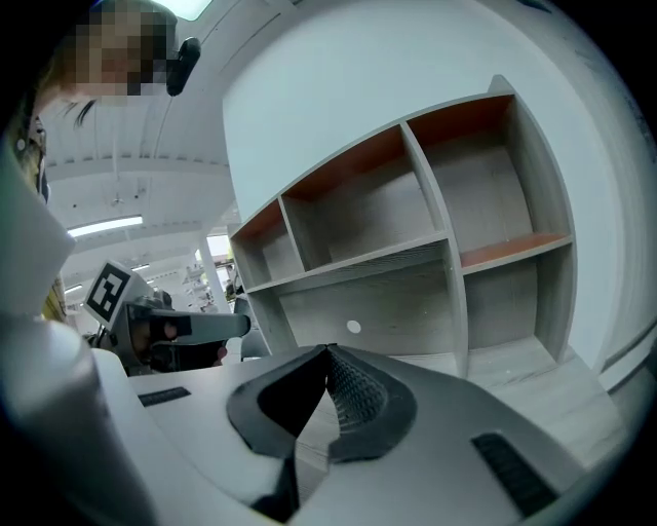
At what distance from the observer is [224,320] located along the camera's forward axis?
14.6cm

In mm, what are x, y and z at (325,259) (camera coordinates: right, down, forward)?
(-8, -21, 455)

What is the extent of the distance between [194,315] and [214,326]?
23 mm

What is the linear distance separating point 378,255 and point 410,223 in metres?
0.157

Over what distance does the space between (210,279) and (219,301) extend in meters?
0.568

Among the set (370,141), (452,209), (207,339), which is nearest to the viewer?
(207,339)

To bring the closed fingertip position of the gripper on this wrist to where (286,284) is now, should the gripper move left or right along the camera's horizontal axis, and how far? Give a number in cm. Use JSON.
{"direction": "left", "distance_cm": 15.4}

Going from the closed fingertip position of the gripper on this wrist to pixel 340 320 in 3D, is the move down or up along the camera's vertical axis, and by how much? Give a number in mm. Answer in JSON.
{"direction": "down", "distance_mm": 132}

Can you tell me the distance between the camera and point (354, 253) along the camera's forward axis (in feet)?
1.430

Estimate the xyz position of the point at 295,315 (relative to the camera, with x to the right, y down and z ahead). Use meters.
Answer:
(-0.140, 0.207, 0.624)

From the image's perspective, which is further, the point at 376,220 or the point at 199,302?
the point at 199,302

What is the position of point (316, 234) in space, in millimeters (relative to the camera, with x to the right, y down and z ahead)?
(-35, -93, 446)

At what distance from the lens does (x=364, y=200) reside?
38.9 cm

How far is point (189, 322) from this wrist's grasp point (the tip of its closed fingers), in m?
0.132

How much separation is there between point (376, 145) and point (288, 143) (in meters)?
0.363

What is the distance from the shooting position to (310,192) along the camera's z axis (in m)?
0.397

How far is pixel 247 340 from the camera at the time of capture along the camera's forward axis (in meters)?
0.903

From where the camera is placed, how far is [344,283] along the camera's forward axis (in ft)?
1.560

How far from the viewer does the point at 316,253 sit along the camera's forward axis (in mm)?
426

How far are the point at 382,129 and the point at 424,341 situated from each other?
1.729 ft

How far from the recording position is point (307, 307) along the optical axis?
578 millimetres

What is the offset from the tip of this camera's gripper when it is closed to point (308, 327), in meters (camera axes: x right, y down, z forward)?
(-0.075, 0.194, 0.495)

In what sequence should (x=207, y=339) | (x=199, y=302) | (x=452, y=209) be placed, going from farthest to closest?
(x=199, y=302)
(x=452, y=209)
(x=207, y=339)

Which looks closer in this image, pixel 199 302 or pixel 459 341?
pixel 459 341

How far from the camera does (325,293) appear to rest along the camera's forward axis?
1.709 feet

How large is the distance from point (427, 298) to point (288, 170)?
23.23 inches

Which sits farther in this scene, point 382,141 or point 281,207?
point 281,207
